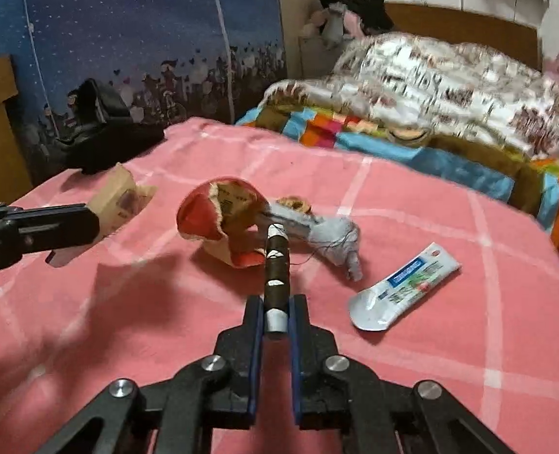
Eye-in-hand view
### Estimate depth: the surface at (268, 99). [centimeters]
80.5 centimeters

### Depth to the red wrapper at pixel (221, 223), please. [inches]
5.9 inches

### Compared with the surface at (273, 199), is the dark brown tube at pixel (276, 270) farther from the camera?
no

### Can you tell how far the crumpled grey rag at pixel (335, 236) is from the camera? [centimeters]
15.2 centimeters

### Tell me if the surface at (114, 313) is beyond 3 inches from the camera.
yes

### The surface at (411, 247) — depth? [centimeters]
17.3 centimeters

